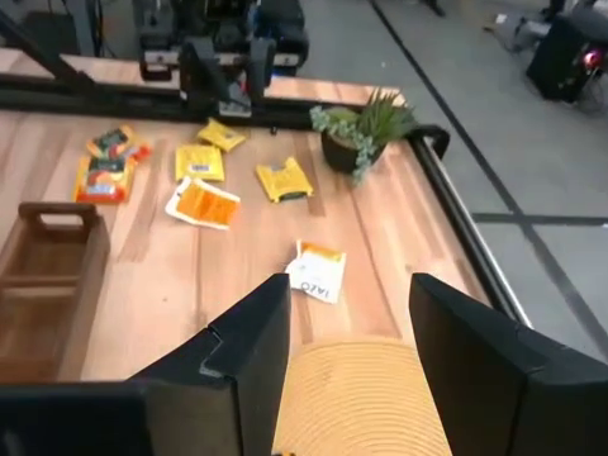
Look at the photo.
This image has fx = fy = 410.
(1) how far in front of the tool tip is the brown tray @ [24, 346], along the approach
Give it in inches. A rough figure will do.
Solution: 8 inches
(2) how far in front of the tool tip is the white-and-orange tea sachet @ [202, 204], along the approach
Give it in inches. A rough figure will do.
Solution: 16 inches
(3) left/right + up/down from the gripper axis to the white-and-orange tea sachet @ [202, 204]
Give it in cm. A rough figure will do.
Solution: 16 centimeters to the left; 10 centimeters down
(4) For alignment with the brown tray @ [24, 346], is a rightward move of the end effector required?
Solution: No
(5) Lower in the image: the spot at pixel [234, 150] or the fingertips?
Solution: The fingertips
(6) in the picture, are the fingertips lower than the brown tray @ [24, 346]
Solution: No
